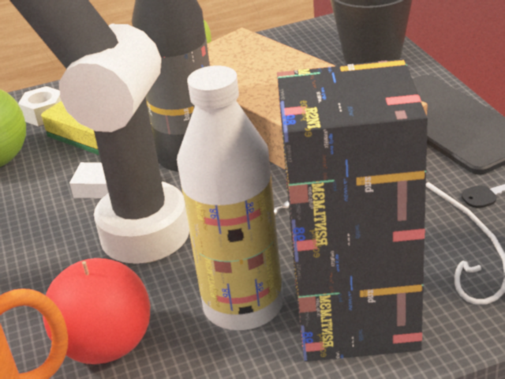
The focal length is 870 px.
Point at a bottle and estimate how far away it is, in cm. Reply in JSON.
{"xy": [230, 205], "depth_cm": 54.9}
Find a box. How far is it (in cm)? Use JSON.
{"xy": [356, 206], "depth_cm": 50.8}
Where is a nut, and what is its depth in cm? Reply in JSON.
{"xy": [38, 103], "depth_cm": 86.8}
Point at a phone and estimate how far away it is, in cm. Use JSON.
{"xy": [461, 126], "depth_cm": 78.3}
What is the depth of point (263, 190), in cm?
55.9
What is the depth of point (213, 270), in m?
0.58
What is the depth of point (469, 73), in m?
2.25
